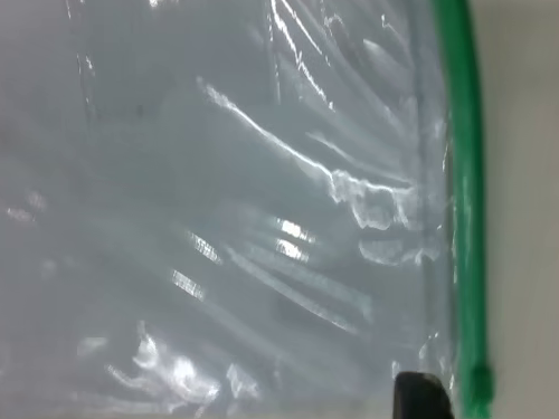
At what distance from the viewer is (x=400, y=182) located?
8.86 inches

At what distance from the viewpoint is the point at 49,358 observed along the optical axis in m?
0.248

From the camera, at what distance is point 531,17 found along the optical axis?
21.2 centimetres

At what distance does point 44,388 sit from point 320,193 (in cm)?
12.5

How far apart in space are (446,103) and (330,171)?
1.68 inches

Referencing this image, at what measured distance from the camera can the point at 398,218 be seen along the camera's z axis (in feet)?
0.746

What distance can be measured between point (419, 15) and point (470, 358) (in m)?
0.116

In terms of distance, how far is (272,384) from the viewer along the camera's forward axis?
0.243 m

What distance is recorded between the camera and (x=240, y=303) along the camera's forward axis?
23.8 cm

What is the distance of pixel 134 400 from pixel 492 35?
0.175m

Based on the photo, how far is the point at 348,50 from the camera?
0.218 m

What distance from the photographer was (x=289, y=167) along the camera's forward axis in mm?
227

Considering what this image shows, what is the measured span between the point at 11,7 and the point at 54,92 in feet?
0.096

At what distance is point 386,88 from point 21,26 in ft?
0.392

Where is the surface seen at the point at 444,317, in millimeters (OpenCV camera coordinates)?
(57, 37, 233)

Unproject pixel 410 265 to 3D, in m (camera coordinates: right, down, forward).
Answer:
(0.045, 0.019, 0.230)

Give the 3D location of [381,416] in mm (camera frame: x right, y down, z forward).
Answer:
(37, 74, 242)

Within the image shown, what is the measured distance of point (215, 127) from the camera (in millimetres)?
226
